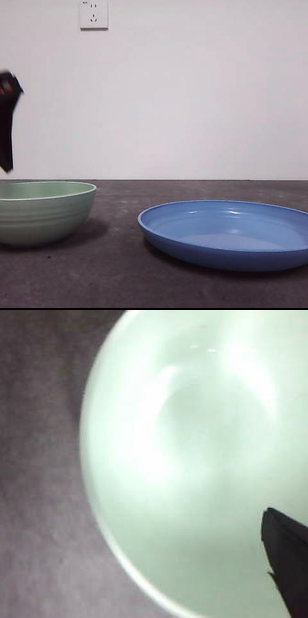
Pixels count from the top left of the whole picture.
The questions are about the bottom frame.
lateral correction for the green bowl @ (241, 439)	Right
